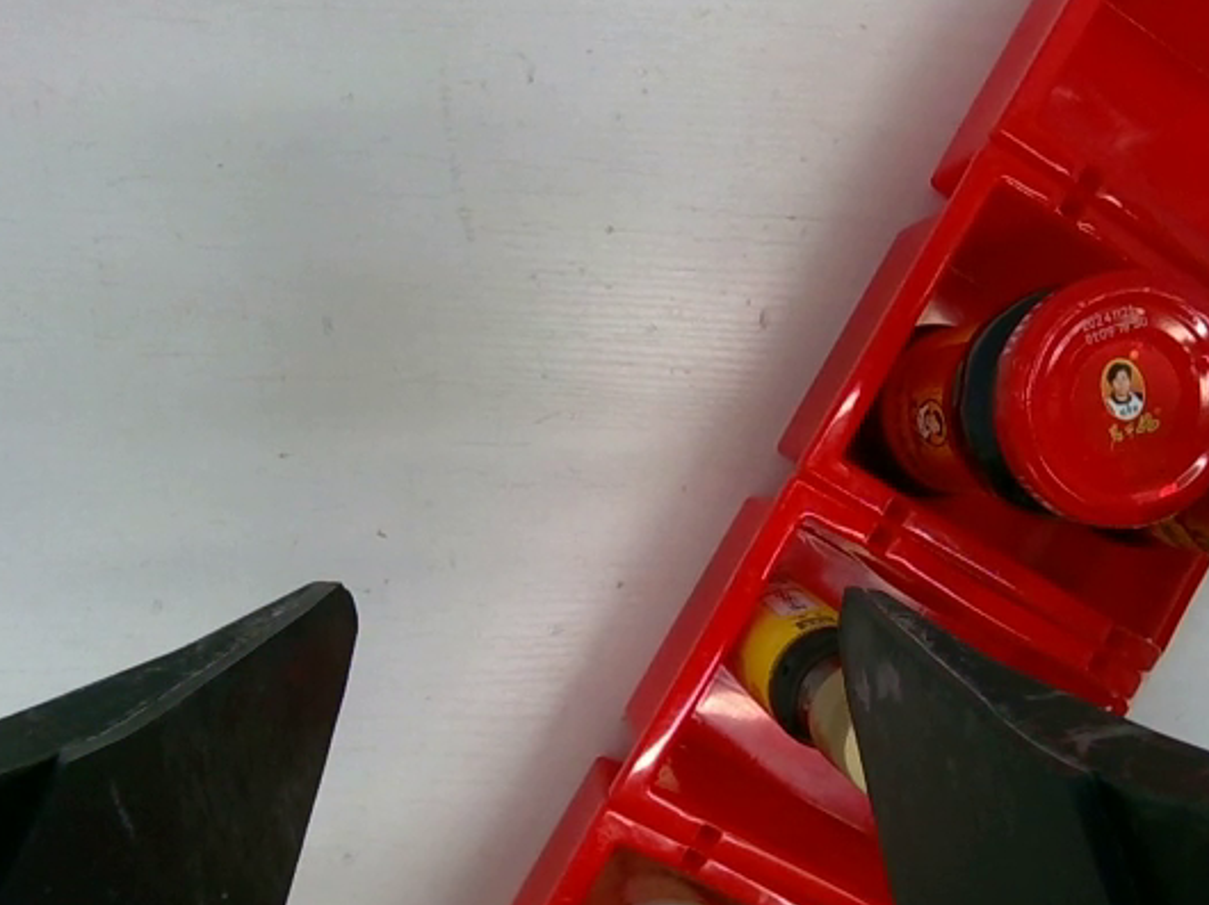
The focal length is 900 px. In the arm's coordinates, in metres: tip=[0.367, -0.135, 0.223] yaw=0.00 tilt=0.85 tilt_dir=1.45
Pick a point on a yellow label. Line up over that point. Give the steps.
Yellow label: pixel (790, 612)
Going straight down, the gripper lands at: (543, 526)
Offset right in the image ≈ 0.073 m
Offset up in the image ≈ -0.022 m
Image right, in the arm's axes = (cos(yaw), sin(yaw)) = (cos(0.00), sin(0.00)) = (1.000, 0.000)
Image up, in the arm's axes = (-sin(yaw), cos(yaw)) = (0.000, 1.000)
Move = offset right × image right + offset up × image up = 0.073 × (1.000, 0.000) + (-0.022) × (0.000, 1.000) = (0.073, -0.022) m
New position = tip + move = (0.367, -0.135) + (0.073, -0.022) = (0.440, -0.157) m
Distance to move = √(0.073² + (-0.022)²) = 0.076 m
Already lined up (within 0.02 m)? 0.076 ≥ 0.02, so no
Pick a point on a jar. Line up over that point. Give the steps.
Jar: pixel (1089, 406)
Going straight down, the gripper lands at: (543, 526)
Offset right in the image ≈ 0.132 m
Offset up in the image ≈ 0.038 m
Image right, in the arm's axes = (cos(yaw), sin(yaw)) = (cos(0.00), sin(0.00)) = (1.000, 0.000)
Image up, in the arm's axes = (-sin(yaw), cos(yaw)) = (0.000, 1.000)
Move = offset right × image right + offset up × image up = 0.132 × (1.000, 0.000) + 0.038 × (0.000, 1.000) = (0.132, 0.038) m
New position = tip + move = (0.367, -0.135) + (0.132, 0.038) = (0.499, -0.097) m
Distance to move = √(0.132² + 0.038²) = 0.137 m
Already lined up (within 0.02 m)? 0.137 ≥ 0.02, so no
